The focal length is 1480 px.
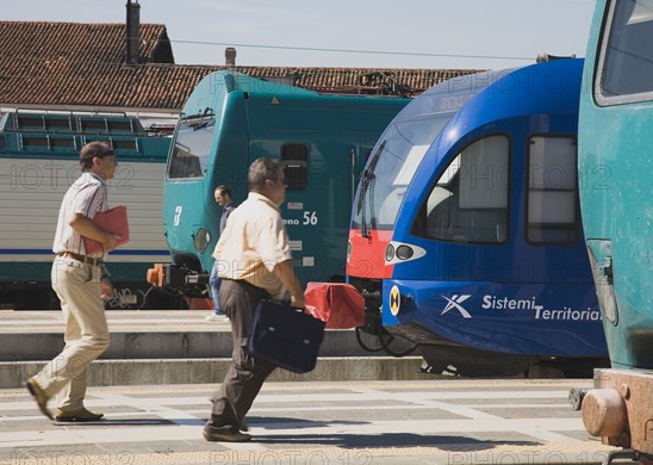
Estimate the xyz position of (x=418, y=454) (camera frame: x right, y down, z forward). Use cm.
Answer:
(52, 126, 838)

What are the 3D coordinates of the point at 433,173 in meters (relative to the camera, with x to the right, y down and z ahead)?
(0.93, -0.51, 12.83)

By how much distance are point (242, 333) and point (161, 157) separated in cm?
1834

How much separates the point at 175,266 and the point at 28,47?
41.7m

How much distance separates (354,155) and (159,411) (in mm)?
10958

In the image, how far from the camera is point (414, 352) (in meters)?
16.2

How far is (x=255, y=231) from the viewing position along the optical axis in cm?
892

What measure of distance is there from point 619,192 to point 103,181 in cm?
474

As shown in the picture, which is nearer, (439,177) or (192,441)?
(192,441)

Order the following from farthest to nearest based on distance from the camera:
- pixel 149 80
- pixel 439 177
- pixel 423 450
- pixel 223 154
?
1. pixel 149 80
2. pixel 223 154
3. pixel 439 177
4. pixel 423 450

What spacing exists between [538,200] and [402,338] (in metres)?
1.72

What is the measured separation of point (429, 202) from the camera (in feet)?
42.2

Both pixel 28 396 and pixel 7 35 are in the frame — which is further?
pixel 7 35

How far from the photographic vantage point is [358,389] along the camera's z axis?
12365mm

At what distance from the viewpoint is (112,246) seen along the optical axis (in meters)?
9.80

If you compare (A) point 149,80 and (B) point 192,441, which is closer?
(B) point 192,441

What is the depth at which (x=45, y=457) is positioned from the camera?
834 cm

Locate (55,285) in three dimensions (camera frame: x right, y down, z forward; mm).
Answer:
(-1786, 349, 9744)

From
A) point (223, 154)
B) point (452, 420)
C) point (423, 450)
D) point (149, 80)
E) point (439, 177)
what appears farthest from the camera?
point (149, 80)

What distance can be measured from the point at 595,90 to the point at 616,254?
0.83 m

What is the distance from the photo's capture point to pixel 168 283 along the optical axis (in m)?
22.4

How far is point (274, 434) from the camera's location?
9.44 meters

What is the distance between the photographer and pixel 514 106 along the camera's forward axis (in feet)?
41.9
